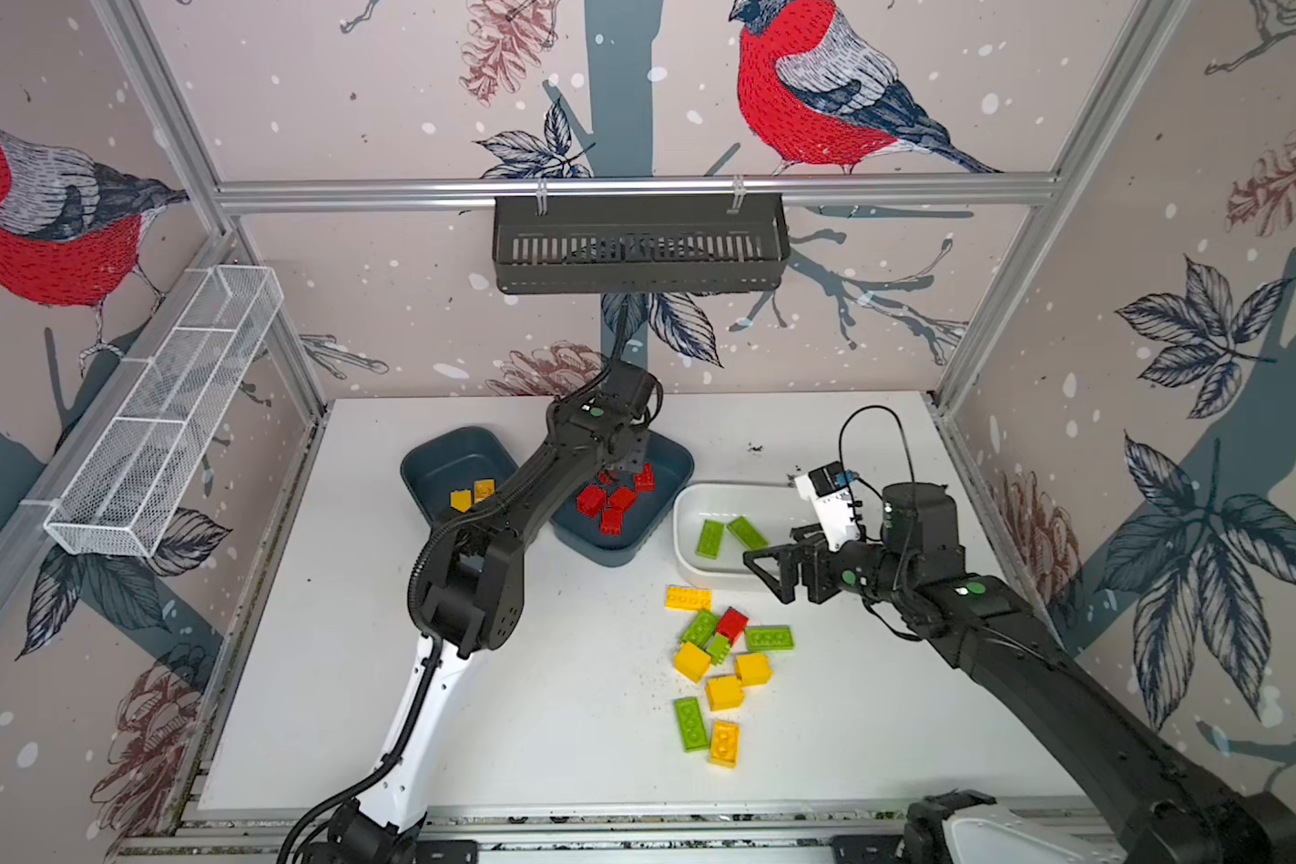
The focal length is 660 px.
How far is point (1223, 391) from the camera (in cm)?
70.1
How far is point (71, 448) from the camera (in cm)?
69.4
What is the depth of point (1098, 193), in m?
0.924
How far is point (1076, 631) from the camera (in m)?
0.952
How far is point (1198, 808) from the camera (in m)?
0.414
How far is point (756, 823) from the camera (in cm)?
80.8
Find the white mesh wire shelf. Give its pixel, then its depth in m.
(163, 427), 0.788 m
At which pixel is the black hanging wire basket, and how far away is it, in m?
(737, 240), 0.974 m
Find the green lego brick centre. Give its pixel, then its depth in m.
(699, 631), 0.941 m
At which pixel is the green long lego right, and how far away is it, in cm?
(761, 639), 93.5 cm
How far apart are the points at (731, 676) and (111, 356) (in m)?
0.869
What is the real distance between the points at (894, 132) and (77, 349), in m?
1.077
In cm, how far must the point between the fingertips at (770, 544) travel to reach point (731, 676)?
19.7
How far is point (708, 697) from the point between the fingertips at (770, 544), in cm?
22.6
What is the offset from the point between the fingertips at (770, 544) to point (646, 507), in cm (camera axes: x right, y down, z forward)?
-13.8, -3.1, 21.0
